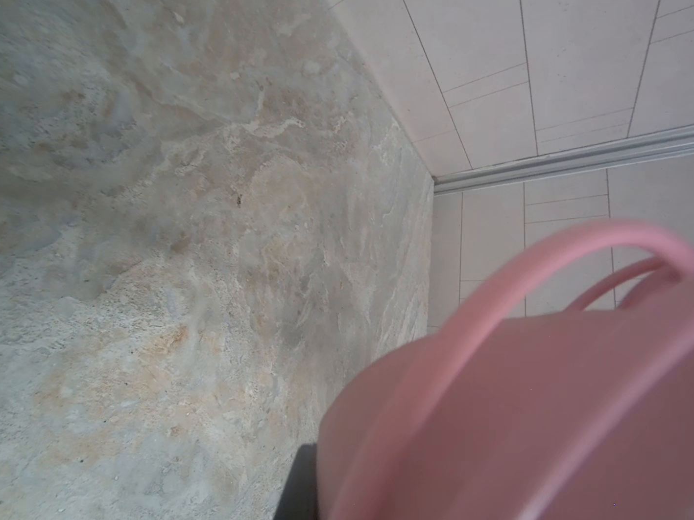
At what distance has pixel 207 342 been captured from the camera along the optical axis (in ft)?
0.795

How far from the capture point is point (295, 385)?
32.8 centimetres

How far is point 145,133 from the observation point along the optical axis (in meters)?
0.211

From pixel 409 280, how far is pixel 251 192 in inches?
15.29

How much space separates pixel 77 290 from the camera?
17.2 centimetres

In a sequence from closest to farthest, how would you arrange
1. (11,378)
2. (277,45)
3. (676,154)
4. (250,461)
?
(11,378) → (250,461) → (277,45) → (676,154)

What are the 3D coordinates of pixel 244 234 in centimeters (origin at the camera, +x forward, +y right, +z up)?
(28.0, -9.1, 2.0)

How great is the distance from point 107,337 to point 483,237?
0.725 meters

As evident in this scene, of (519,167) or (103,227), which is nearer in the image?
(103,227)

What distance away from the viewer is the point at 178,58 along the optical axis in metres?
0.235

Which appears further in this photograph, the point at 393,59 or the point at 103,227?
the point at 393,59

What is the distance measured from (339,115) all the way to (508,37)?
0.862ft

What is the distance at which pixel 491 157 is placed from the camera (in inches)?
28.87

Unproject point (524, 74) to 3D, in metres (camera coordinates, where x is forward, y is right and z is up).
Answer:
(0.539, 0.266, 0.263)

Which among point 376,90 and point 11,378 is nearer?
point 11,378

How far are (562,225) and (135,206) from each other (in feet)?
2.401

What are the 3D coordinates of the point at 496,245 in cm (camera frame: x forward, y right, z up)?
(73.5, 31.2, 2.6)

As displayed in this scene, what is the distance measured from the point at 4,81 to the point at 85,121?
0.036 metres

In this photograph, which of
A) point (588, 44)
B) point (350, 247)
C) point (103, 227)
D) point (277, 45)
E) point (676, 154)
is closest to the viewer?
point (103, 227)

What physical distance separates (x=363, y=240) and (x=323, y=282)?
0.372 feet

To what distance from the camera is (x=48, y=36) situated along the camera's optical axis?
0.168m

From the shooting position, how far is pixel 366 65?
1.637 ft

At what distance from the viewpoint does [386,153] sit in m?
0.544
